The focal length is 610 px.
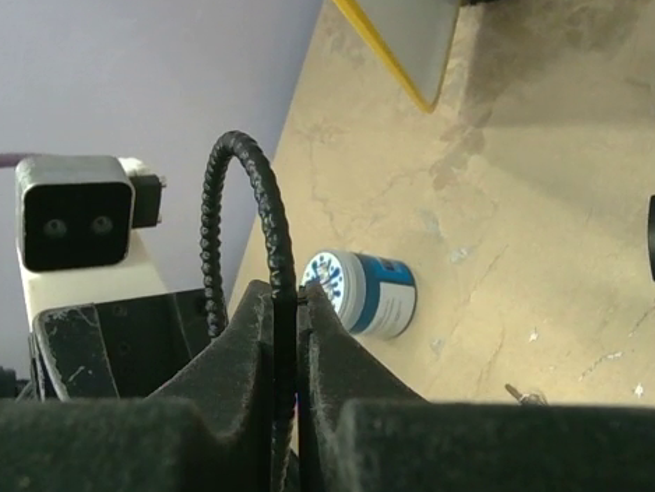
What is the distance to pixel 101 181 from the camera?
229 millimetres

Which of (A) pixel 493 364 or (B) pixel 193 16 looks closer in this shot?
(A) pixel 493 364

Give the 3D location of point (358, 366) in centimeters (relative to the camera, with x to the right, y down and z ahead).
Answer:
(0.4, 1.8, 9.2)

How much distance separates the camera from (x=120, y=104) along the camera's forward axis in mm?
636

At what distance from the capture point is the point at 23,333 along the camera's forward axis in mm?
670

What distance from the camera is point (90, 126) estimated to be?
62.9 centimetres

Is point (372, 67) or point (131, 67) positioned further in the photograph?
point (131, 67)

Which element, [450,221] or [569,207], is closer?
[569,207]

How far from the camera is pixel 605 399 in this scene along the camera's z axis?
34.9 cm

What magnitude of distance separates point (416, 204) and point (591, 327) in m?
0.18

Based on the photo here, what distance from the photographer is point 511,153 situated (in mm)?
427

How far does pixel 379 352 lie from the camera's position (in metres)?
0.51

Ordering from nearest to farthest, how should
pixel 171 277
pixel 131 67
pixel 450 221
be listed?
pixel 450 221, pixel 131 67, pixel 171 277

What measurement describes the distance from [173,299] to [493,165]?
280mm

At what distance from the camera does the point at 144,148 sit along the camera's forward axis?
666 mm

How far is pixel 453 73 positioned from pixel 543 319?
210 millimetres

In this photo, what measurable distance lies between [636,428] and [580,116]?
1.277 feet

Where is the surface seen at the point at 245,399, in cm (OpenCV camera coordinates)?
(-1.1, 1.9, 7.7)

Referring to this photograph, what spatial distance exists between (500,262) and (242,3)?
423 millimetres

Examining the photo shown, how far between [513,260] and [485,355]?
0.07m

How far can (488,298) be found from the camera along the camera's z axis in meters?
0.43

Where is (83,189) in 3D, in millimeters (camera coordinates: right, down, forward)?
(-93, -22, 226)

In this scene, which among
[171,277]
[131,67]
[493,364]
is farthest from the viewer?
[171,277]
